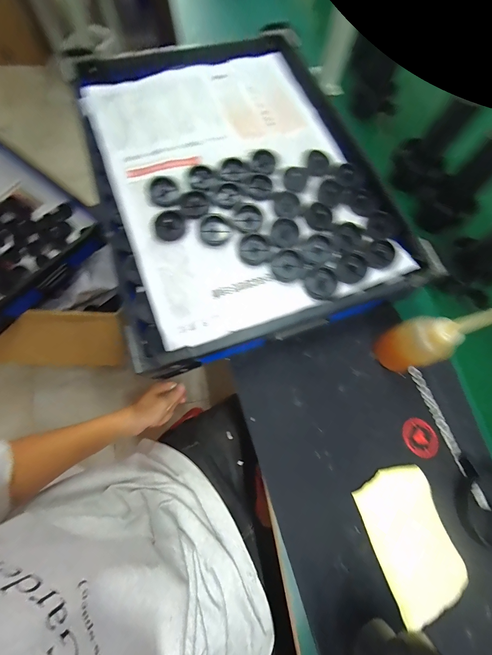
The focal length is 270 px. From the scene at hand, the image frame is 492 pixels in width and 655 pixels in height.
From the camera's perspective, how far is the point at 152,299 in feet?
1.233

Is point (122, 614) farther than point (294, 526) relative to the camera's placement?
No

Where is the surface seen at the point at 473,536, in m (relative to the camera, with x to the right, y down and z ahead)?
(0.300, 0.276, 0.354)

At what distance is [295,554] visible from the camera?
13.83 inches

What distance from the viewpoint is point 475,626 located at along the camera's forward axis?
0.327m

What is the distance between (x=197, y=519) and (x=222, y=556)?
0.068 m

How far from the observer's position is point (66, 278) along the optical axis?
0.897 m

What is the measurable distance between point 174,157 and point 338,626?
71.1 cm

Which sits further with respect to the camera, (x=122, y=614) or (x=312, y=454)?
(x=312, y=454)

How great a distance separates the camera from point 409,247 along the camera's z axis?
42.3 cm

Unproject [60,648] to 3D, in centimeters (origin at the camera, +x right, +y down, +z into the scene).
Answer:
(-12.5, 21.6, 18.0)

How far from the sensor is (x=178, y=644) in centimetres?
31.2

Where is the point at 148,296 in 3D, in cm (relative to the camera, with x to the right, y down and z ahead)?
(-13.8, -4.3, 38.0)

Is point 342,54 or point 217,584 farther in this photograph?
point 342,54

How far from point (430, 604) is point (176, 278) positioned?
1.739 ft

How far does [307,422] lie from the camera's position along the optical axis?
15.70 inches

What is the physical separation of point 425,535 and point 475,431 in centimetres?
16.9

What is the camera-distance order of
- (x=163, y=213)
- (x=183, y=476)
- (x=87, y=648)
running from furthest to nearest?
(x=183, y=476), (x=163, y=213), (x=87, y=648)

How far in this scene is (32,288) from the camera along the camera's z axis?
783 millimetres

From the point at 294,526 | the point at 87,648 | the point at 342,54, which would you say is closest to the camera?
the point at 87,648

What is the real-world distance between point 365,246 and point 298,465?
0.343 meters

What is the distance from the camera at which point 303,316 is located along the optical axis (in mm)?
376

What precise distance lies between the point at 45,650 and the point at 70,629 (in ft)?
0.083
